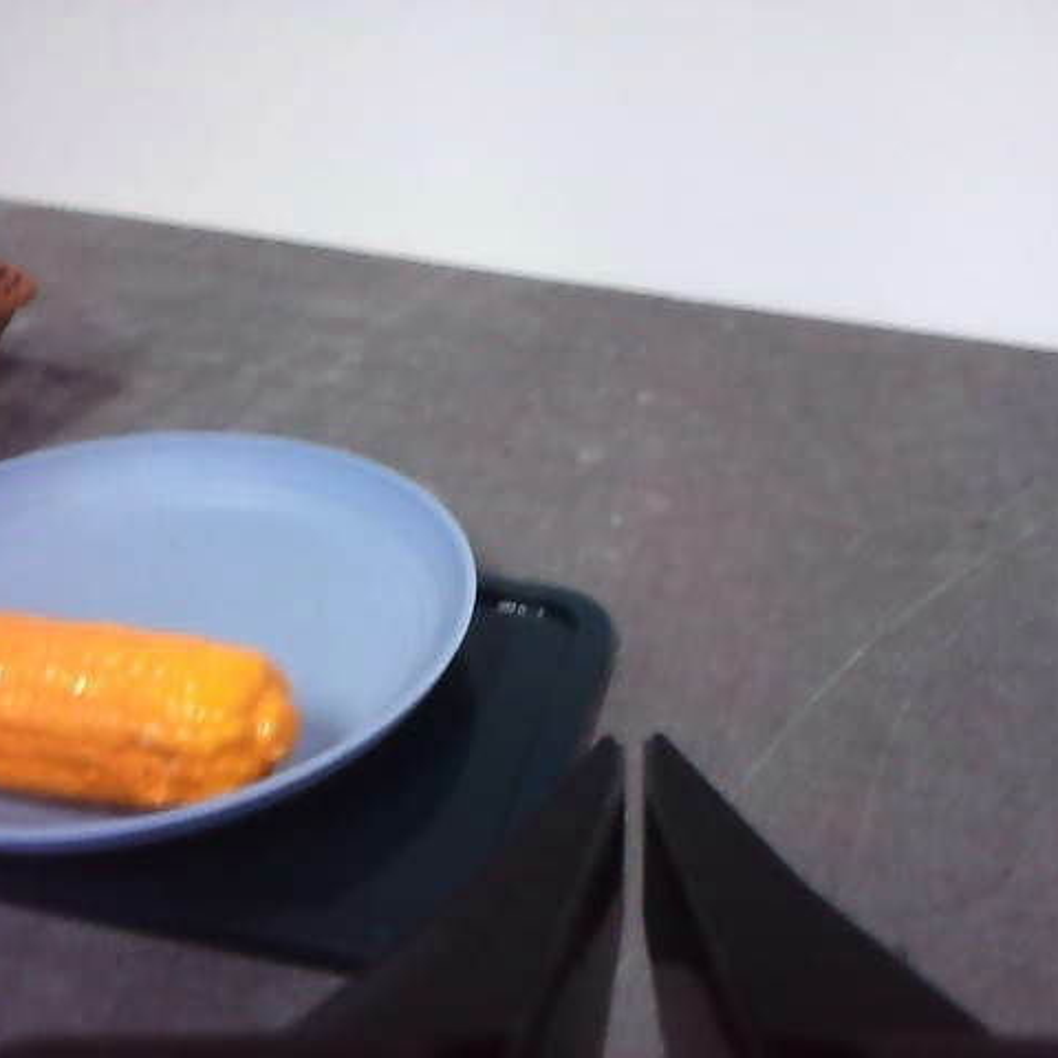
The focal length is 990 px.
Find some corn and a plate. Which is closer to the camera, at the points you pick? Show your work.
Corn: pixel (73, 710), depth ≈ 24.4 cm
Plate: pixel (289, 549), depth ≈ 37.7 cm
Compare the depths: 24.4 < 37.7
Closer: corn
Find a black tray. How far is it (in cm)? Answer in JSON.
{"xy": [329, 876], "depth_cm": 25.6}
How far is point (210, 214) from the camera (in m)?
0.750
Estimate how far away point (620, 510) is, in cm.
44.6
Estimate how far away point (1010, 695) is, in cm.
35.7
